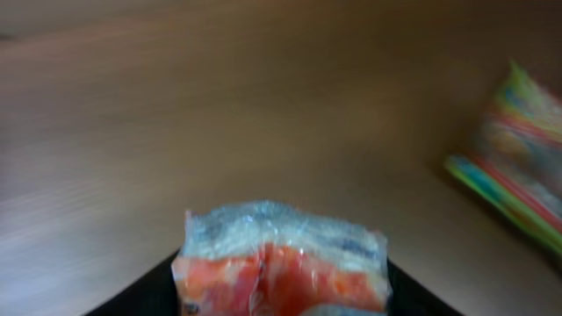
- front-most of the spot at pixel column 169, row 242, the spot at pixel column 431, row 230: The spot at pixel column 169, row 242.
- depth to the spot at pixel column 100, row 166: 0.250m.
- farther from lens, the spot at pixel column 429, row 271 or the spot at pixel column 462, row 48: The spot at pixel column 462, row 48.
